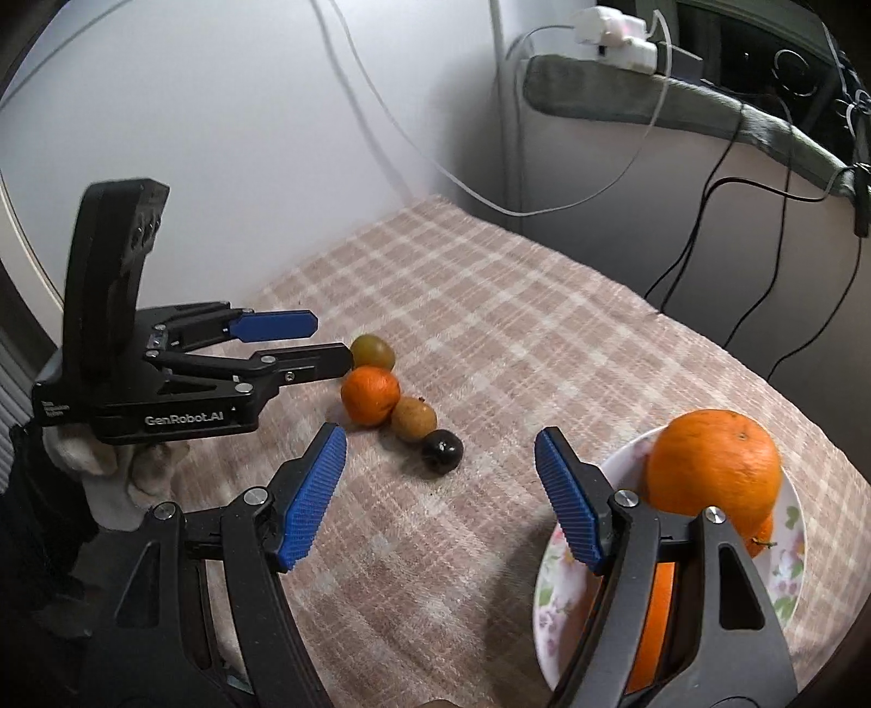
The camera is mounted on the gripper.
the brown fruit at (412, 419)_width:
0.027 meters
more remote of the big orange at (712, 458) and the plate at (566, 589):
the plate
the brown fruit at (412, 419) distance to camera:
0.194 meters
